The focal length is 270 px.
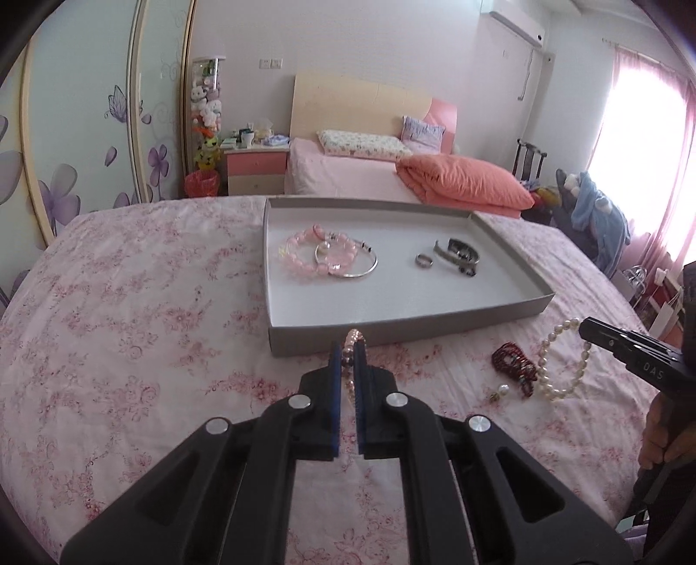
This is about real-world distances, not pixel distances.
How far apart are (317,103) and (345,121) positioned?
27.5cm

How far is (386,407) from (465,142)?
2.916 meters

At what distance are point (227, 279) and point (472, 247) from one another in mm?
337

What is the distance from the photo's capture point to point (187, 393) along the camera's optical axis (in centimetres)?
15.2

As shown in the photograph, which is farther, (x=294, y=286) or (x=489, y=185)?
(x=489, y=185)

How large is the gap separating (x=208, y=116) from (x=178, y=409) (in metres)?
2.050

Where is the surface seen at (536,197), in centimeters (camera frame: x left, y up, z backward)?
(-168.3, 77.0, -184.5)

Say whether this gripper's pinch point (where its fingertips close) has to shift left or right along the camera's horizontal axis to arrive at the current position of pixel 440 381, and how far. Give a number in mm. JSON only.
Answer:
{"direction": "right", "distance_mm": 76}

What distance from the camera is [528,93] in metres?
1.937

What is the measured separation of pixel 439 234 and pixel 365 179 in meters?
1.134

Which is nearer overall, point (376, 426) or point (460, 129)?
point (376, 426)

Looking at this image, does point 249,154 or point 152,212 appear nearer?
point 152,212

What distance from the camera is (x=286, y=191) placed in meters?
1.695

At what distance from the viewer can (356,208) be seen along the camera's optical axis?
0.356 m

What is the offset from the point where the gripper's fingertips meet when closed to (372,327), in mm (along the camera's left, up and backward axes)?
(-19, 4, -58)

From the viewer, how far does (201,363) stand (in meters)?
0.174

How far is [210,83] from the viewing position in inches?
51.16

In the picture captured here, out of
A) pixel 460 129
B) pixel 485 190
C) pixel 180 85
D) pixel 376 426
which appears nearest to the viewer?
pixel 376 426

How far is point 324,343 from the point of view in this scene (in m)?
0.190

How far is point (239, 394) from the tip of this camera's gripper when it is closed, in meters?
0.091

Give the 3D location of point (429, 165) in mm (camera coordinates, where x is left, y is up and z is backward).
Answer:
(-421, 602, -1225)

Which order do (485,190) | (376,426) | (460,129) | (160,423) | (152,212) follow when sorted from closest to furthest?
(376,426), (160,423), (152,212), (485,190), (460,129)

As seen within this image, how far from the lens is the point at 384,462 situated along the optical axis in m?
0.142

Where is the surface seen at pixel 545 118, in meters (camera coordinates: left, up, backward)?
(-2.250, 1.869, -1.946)

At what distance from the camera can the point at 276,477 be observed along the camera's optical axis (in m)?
0.046

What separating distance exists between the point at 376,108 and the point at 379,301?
218.4 cm

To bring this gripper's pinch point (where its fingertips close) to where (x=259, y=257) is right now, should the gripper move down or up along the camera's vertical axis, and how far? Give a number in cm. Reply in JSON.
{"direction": "up", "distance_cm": 6.3}
